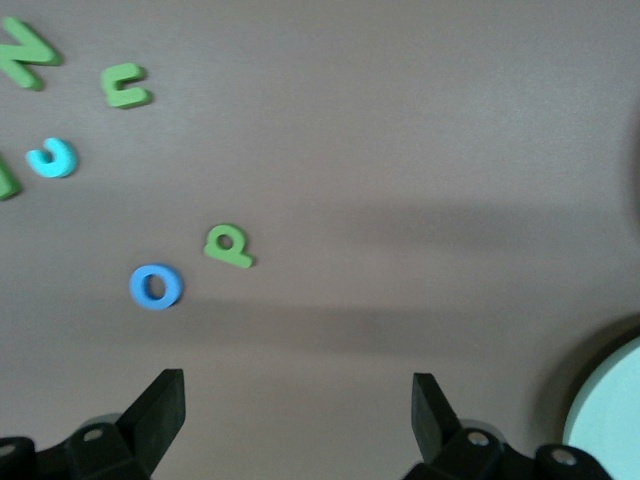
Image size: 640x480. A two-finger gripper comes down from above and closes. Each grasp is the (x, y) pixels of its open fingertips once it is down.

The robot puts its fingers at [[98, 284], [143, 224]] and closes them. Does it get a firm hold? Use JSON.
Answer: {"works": false, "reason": "misses"}

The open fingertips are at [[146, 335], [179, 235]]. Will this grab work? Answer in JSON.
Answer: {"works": true}

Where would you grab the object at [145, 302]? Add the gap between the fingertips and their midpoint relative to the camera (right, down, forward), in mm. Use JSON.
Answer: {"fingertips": [[130, 254], [186, 314]], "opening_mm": 56, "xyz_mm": [-114, 28, 269]}

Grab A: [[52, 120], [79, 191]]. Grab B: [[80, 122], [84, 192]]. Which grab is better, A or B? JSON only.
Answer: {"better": "A", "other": "slips"}

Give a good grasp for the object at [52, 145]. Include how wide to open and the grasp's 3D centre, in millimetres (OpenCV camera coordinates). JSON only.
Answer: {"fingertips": [[52, 122], [61, 192]], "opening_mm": 44, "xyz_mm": [-173, -56, 249]}

